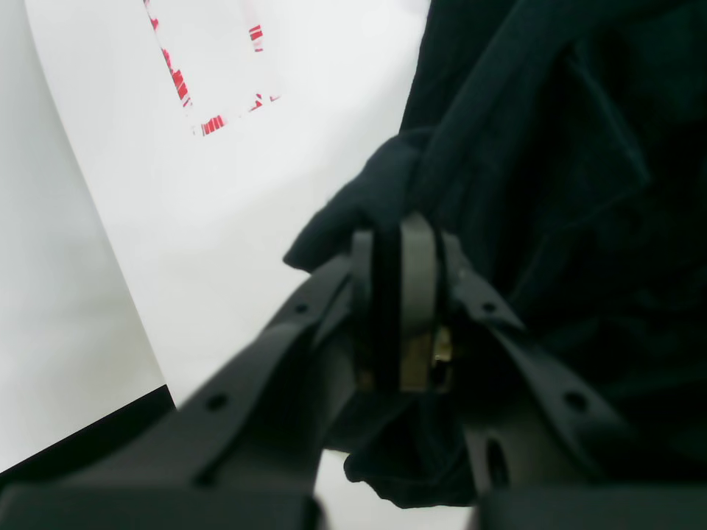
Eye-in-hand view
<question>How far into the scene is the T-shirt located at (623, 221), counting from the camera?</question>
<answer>~148 millimeters</answer>
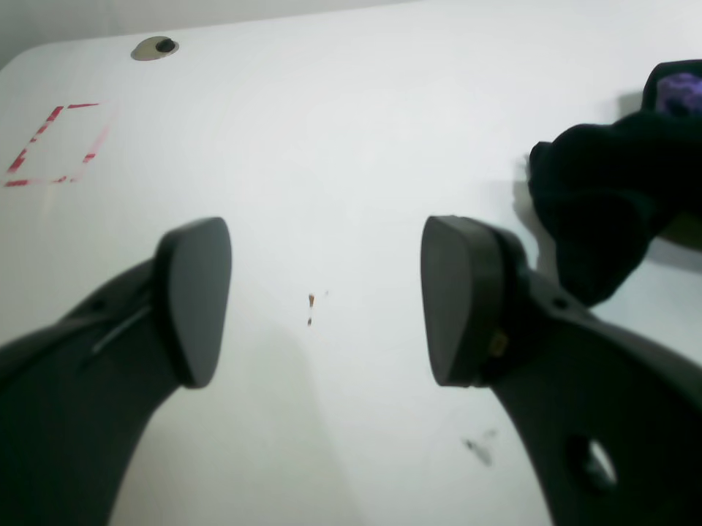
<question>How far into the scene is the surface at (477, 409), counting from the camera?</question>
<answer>~205 millimeters</answer>
